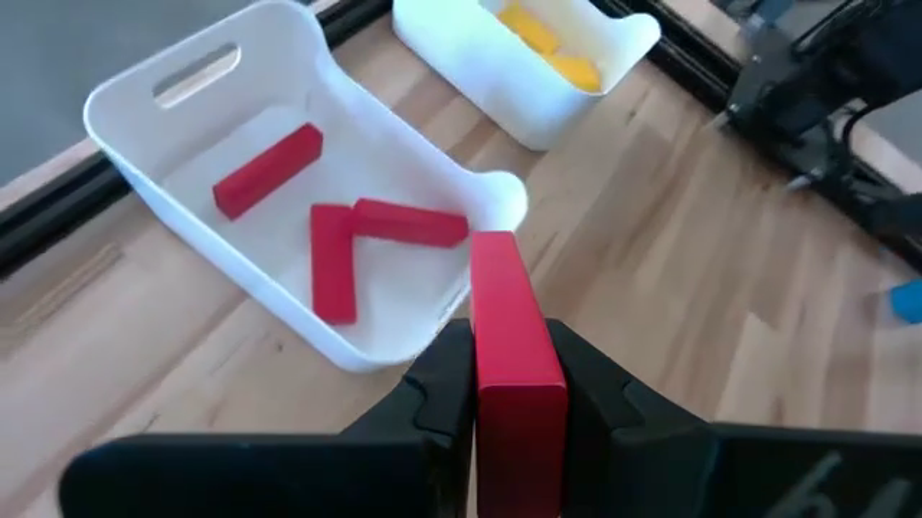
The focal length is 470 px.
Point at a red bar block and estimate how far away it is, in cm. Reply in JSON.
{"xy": [520, 373], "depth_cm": 7.6}
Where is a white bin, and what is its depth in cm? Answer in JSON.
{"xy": [177, 143], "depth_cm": 27.7}
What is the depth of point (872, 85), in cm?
41.6
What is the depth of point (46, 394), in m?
0.23
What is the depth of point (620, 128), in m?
0.44
